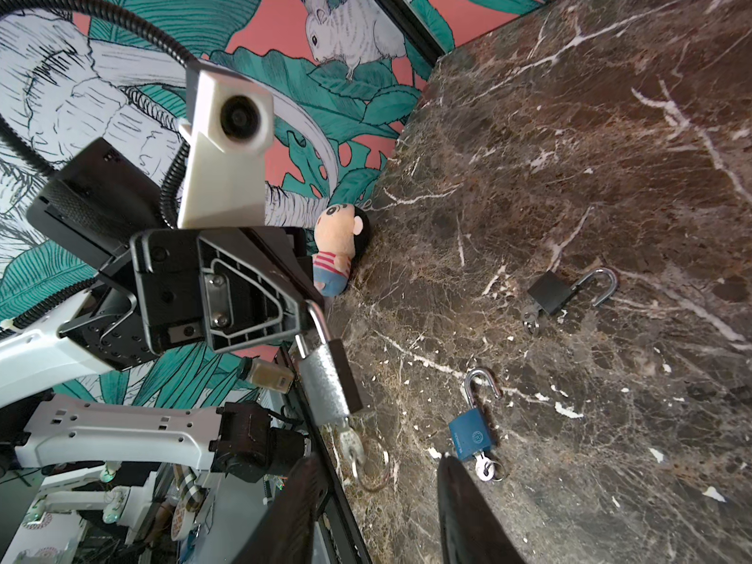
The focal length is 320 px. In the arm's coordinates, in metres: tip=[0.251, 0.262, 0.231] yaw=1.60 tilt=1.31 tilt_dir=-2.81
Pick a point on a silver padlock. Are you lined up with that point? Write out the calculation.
Silver padlock: at (326, 374)
Where the gripper would land, going straight down: (618, 529)
Error right in the image ≈ -0.019 m
Error up in the image ≈ 0.036 m
Image right, in the arm's axes = (cos(yaw), sin(yaw)) = (cos(1.60), sin(1.60)) = (-0.029, 1.000)
Image up, in the arm's axes = (-sin(yaw), cos(yaw)) = (-1.000, -0.029)
Move = error right × image right + error up × image up = -0.019 × (-0.029, 1.000) + 0.036 × (-1.000, -0.029) = (-0.035, -0.020) m
New position = tip + move = (0.251, 0.262) + (-0.035, -0.020) = (0.216, 0.242) m
Distance to move = √((-0.035)² + (-0.020)²) = 0.040 m
Lined up (within 0.02 m)? 0.040 ≥ 0.02, so no
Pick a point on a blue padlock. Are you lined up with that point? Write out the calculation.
Blue padlock: at (470, 431)
Where the gripper would land, going straight down: (618, 529)
Error right in the image ≈ -0.087 m
Error up in the image ≈ 0.079 m
Image right, in the arm's axes = (cos(yaw), sin(yaw)) = (cos(1.60), sin(1.60)) = (-0.029, 1.000)
Image up, in the arm's axes = (-sin(yaw), cos(yaw)) = (-1.000, -0.029)
Move = error right × image right + error up × image up = -0.087 × (-0.029, 1.000) + 0.079 × (-1.000, -0.029) = (-0.076, -0.089) m
New position = tip + move = (0.251, 0.262) + (-0.076, -0.089) = (0.175, 0.173) m
Distance to move = √((-0.076)² + (-0.089)²) = 0.117 m
Lined up (within 0.02 m)? 0.117 ≥ 0.02, so no
